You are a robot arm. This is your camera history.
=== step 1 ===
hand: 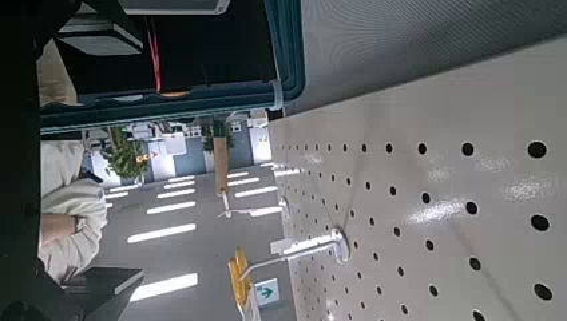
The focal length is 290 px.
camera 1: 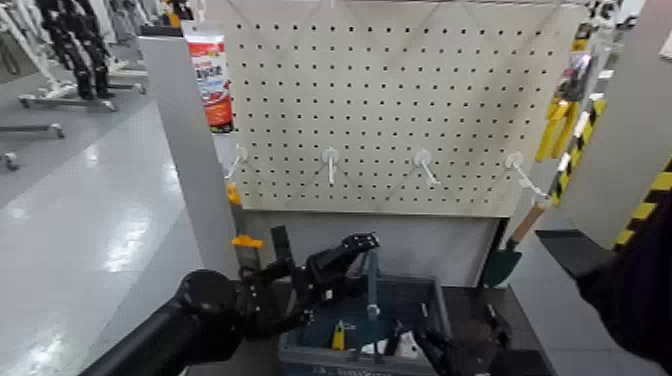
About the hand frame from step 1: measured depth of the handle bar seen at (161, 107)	0.14 m.
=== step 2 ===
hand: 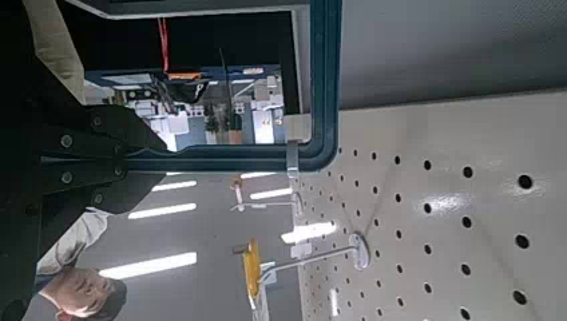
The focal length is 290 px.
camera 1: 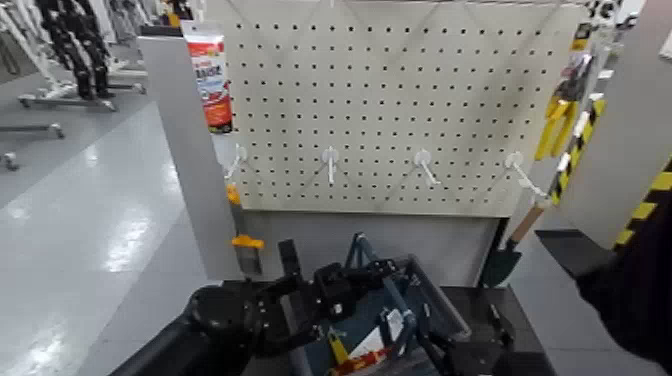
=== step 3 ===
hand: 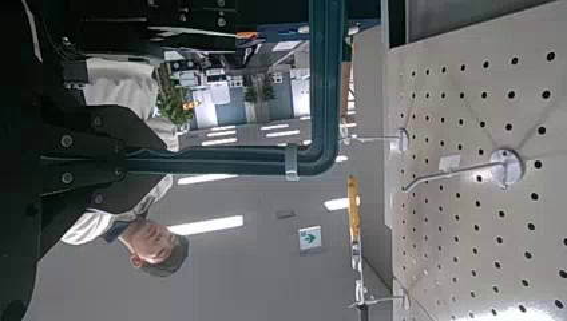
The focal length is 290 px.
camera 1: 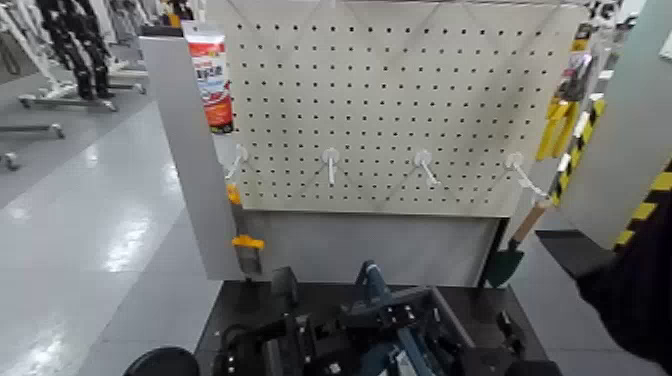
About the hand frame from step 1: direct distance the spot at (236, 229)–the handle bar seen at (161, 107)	4.36 m.
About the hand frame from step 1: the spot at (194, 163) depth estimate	7.63 m.
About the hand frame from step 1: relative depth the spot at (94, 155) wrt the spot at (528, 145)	6.83 m.
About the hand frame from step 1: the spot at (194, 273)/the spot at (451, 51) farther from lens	The spot at (194, 273).
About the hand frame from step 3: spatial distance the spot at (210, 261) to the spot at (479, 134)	3.18 m.
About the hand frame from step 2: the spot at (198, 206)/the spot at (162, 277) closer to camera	The spot at (162, 277).
